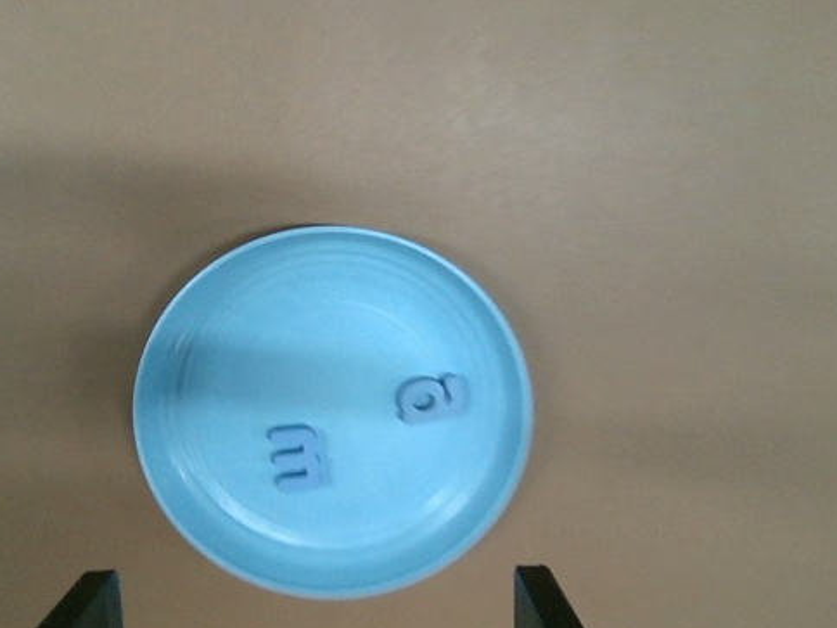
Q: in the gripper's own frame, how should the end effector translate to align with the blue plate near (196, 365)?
left 0.072 meters, up 0.023 meters
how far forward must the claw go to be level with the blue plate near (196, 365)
0.177 meters
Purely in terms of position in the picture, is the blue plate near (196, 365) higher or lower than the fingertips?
higher
